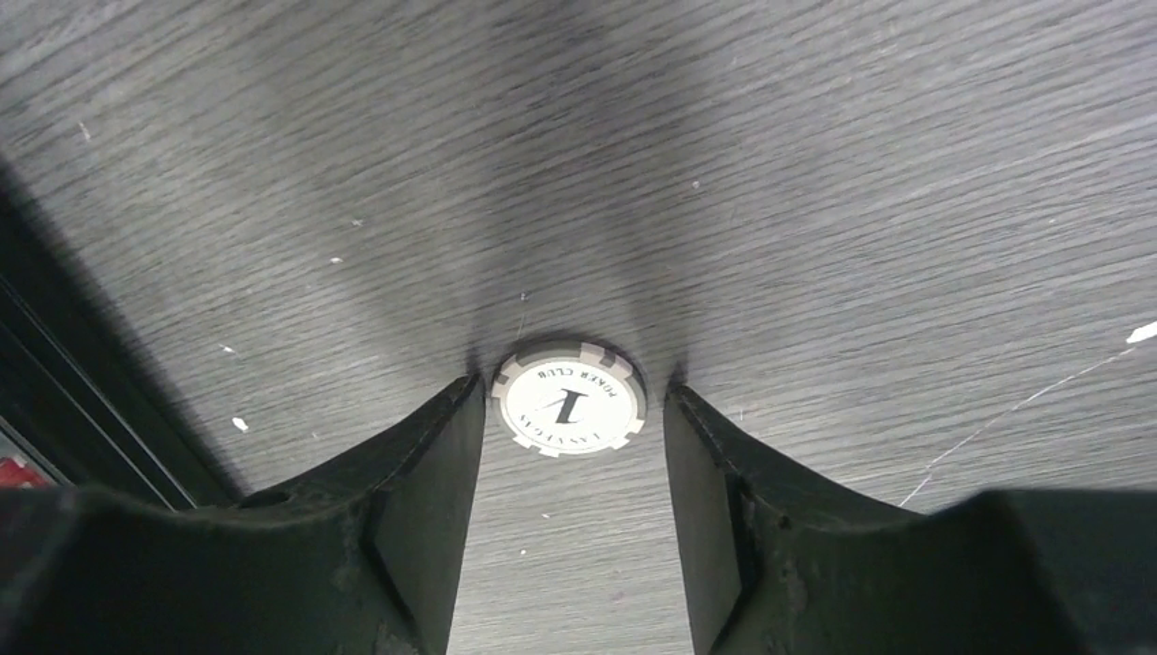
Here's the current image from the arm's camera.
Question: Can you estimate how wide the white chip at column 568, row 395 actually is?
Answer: 3.7 cm

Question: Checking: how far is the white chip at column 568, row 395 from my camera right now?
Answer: 14.8 cm

